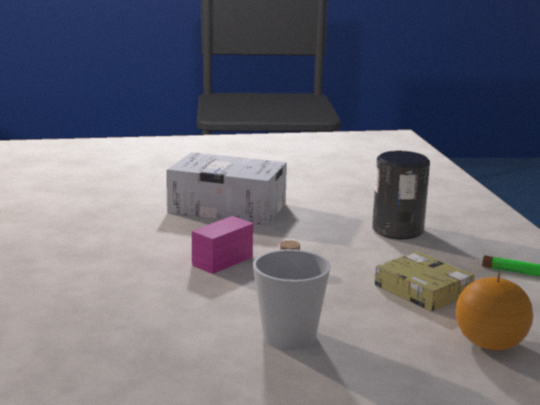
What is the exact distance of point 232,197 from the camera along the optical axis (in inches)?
47.22

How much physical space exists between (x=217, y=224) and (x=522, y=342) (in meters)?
0.40

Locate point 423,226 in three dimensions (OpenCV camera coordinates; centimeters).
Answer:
(21.4, 3.4, 116.6)

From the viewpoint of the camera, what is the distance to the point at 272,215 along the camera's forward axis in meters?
1.22

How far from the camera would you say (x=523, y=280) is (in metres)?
1.04

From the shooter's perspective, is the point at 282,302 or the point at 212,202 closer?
the point at 282,302

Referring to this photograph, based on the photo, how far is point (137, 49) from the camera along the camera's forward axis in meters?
3.56

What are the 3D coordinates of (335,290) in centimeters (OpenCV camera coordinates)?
(7.9, 10.6, 100.0)

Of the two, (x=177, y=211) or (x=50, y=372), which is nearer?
(x=50, y=372)

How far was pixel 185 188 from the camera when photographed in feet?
3.99

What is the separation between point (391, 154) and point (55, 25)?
2.66m

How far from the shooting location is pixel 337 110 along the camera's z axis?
12.154 feet

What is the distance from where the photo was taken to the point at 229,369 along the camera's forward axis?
0.83m

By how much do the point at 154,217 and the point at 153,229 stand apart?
0.05 meters

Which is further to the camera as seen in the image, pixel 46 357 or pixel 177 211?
pixel 177 211

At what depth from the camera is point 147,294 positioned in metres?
0.98

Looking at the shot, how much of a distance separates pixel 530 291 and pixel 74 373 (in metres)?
0.55
